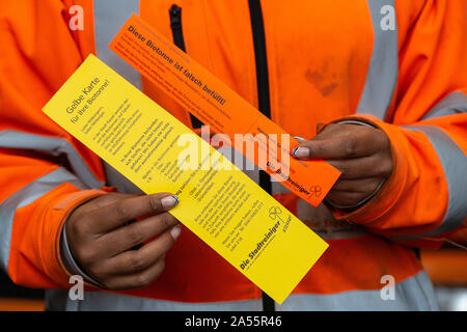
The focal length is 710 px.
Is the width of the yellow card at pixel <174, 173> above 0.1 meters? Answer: no
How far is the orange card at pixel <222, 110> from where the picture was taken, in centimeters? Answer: 69 centimeters
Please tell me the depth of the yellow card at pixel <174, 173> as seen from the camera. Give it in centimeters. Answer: 68 centimeters
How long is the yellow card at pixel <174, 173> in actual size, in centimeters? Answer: 29 centimeters
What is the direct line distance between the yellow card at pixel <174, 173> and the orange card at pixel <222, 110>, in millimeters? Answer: 78 millimeters
